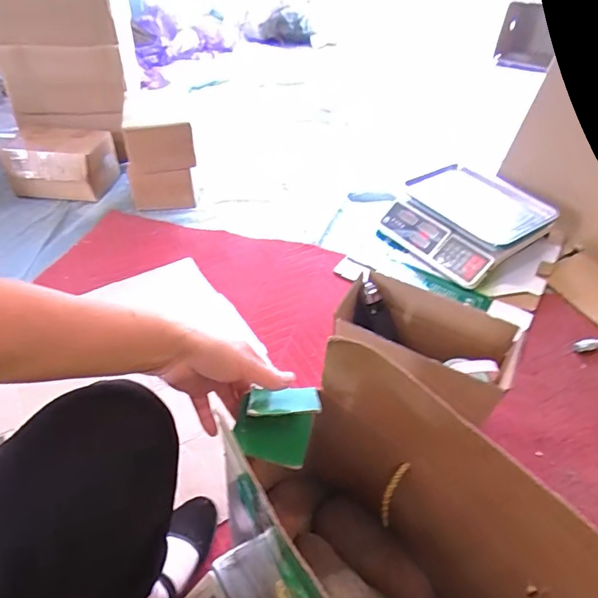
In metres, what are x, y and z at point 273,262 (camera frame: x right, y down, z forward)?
(-0.065, -0.094, 1.170)

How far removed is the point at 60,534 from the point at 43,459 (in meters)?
0.077

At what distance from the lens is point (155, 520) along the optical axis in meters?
0.448

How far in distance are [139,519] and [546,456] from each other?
2.330ft

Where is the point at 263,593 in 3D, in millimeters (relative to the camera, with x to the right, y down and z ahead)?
(-43, 353, 548)

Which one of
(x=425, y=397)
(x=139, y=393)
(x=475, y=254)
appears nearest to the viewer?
(x=425, y=397)

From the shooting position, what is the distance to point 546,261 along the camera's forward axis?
1188mm

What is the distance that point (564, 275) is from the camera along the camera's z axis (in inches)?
45.16

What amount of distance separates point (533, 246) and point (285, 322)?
0.721 metres

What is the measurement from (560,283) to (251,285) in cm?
75.9

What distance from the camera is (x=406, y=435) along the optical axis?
423 millimetres

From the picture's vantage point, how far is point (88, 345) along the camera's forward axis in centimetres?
33.5

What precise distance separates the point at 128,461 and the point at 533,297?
39.39 inches

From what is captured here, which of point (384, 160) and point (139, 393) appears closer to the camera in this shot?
point (139, 393)

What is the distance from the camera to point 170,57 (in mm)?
2356

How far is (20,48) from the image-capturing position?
1.353 m

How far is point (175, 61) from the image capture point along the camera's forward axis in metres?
2.401

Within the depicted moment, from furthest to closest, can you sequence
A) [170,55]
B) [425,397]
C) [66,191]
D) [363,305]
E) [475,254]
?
[170,55] → [66,191] → [475,254] → [363,305] → [425,397]

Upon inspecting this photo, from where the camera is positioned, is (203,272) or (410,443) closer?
(410,443)

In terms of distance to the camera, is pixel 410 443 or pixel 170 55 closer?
pixel 410 443

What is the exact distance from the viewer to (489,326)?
0.748 m

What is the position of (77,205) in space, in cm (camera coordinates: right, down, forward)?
(-66.6, -28.1, 137.2)

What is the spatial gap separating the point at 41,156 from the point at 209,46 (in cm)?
144.8
